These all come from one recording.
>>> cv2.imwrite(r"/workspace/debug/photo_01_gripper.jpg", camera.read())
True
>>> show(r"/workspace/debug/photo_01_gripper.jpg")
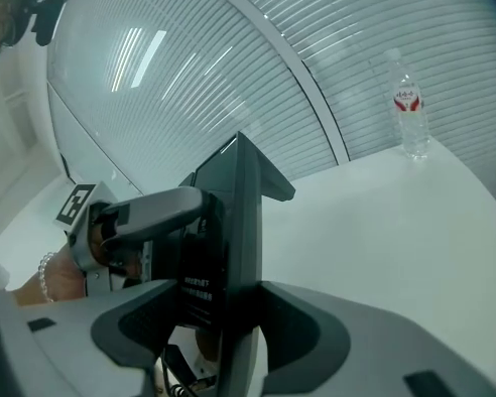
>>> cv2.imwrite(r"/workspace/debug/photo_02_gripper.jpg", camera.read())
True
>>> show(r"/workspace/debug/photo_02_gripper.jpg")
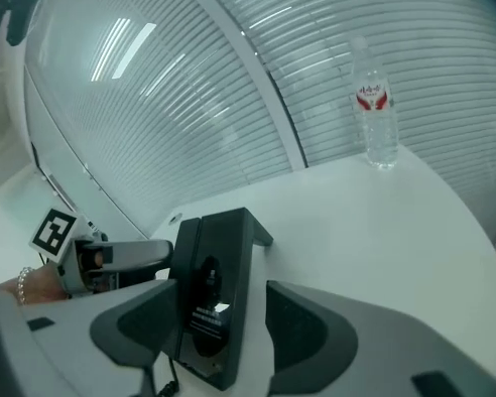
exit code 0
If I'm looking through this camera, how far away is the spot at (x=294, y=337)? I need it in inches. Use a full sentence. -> The camera is separated from the spot at (x=294, y=337) by 2.1 inches.
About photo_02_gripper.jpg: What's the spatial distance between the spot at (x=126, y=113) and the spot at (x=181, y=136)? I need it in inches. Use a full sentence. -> The spot at (x=126, y=113) and the spot at (x=181, y=136) sit about 9.9 inches from each other.
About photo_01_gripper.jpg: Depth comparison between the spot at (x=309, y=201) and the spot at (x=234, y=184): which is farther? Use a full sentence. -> Comparing the spot at (x=309, y=201) with the spot at (x=234, y=184), the object at greater depth is the spot at (x=309, y=201).
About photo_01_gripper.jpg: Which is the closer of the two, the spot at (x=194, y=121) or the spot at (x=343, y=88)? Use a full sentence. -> Out of the spot at (x=194, y=121) and the spot at (x=343, y=88), closest to the camera is the spot at (x=343, y=88).
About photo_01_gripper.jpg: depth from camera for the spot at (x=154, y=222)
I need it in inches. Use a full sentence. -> Looking through the camera, the spot at (x=154, y=222) is about 3.4 inches away.
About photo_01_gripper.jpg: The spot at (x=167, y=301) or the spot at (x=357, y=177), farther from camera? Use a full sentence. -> In terms of distance to the camera, between the spot at (x=167, y=301) and the spot at (x=357, y=177) the larger belongs to the spot at (x=357, y=177).
